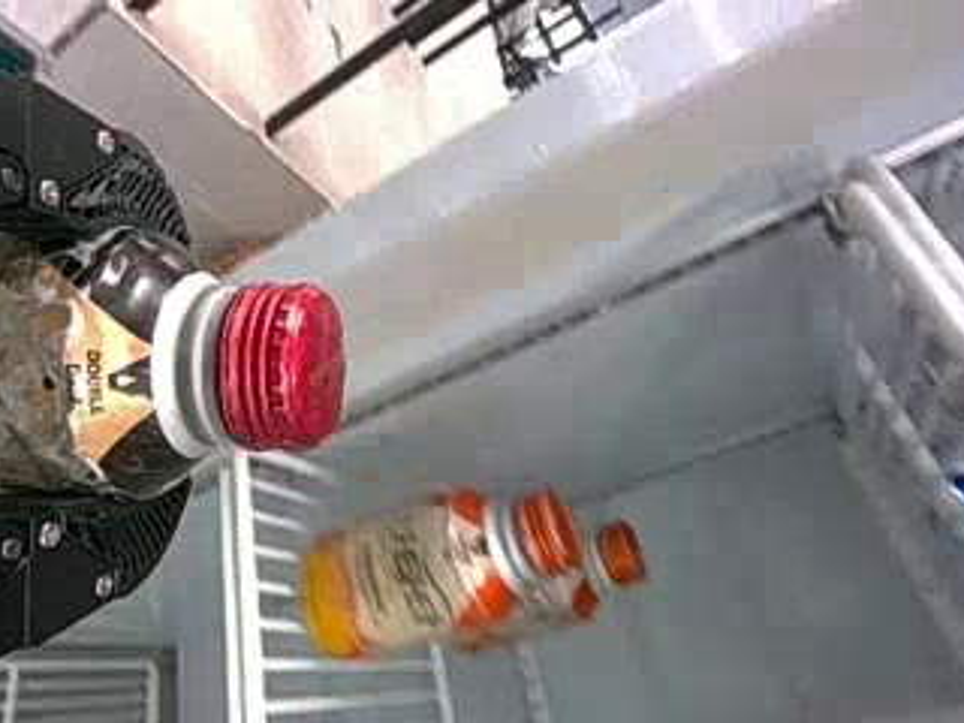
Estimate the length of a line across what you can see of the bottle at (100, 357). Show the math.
True size ≈ 5.2 cm
Opposite edges: (100, 236), (100, 489)
Size in pixels = 489 − 236 = 253 px
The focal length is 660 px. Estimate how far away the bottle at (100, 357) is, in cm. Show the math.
Depth = focal length × true size / size in pixels = 660 × 5.2 / 253 = 13.6 cm
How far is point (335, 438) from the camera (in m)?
0.358
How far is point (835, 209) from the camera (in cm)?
25.0
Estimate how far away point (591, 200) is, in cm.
24.0
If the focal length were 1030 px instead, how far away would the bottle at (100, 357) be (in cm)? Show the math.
Depth = focal length × true size / size in pixels = 1030 × 5.2 / 253 = 21.2 cm
